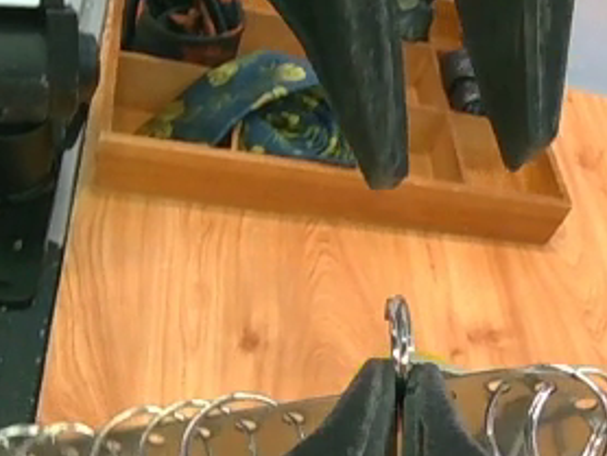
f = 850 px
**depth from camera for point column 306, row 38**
The camera is 14.0 cm from point column 306, row 38.

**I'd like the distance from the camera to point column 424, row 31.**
It's 72.8 cm away.

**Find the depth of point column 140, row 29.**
63.6 cm.

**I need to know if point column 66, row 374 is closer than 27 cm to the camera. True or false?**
false

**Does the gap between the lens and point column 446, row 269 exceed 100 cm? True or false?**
false

